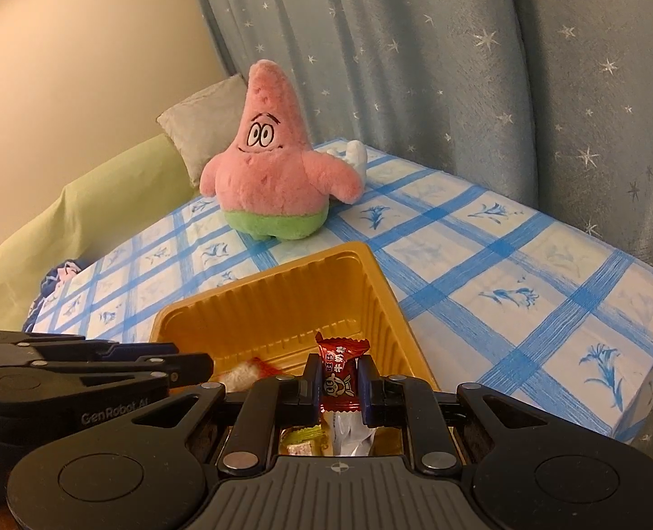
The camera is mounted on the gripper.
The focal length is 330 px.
nearer the camera? pixel (367, 107) or pixel (208, 98)
Answer: Pixel (367, 107).
I want to know how far pixel (189, 138) is from pixel (367, 107). Round it. Spell it out.
Answer: Eighty-eight centimetres.
What's the z-distance of pixel (206, 45) from the camera? Round it. Spell it out.
Answer: One hundred thirty-seven centimetres.
